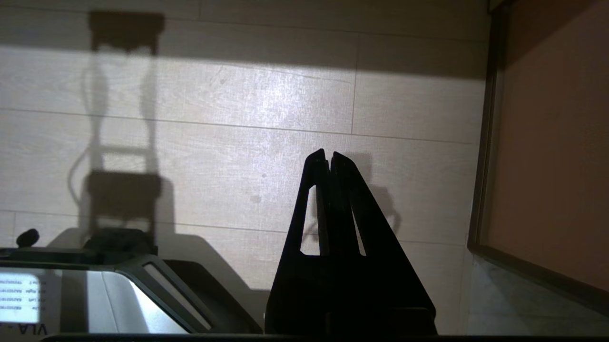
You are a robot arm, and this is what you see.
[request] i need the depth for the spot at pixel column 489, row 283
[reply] 600 millimetres
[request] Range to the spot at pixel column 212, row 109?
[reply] 592 millimetres
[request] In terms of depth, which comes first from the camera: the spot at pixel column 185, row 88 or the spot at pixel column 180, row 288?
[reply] the spot at pixel column 180, row 288
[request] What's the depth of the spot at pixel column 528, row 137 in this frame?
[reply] 478 millimetres
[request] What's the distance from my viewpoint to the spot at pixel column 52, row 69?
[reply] 589 millimetres
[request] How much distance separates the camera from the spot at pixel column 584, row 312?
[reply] 602 millimetres
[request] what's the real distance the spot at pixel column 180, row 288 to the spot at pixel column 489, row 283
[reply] 562 millimetres
